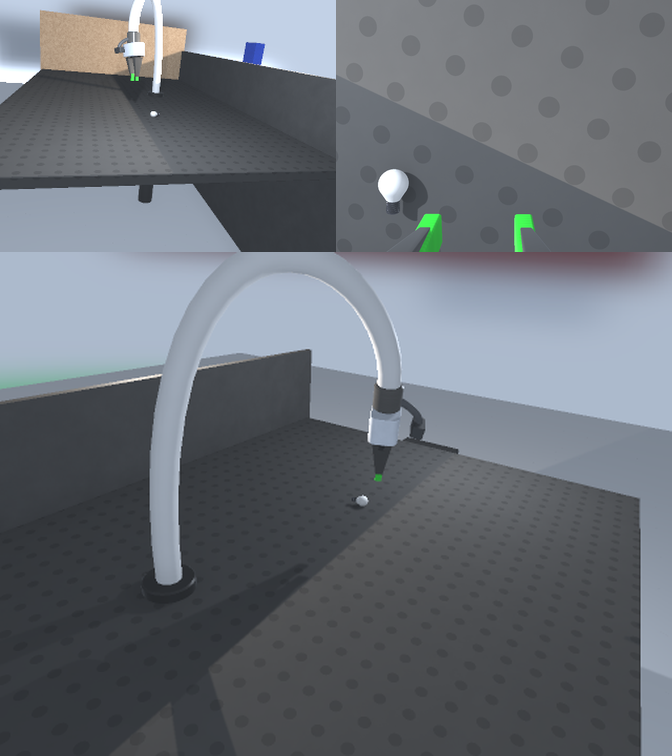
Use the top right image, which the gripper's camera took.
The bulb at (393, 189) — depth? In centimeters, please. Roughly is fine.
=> Roughly 25 cm.
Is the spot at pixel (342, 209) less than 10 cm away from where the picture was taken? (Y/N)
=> N
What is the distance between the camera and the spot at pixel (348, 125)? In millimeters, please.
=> Depth: 272 mm.
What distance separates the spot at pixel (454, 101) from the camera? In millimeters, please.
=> About 250 mm from the camera.
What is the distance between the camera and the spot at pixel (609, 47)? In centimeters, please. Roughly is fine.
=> Depth: 22 cm.
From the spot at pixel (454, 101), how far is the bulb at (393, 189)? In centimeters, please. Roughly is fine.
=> They're about 9 cm apart.
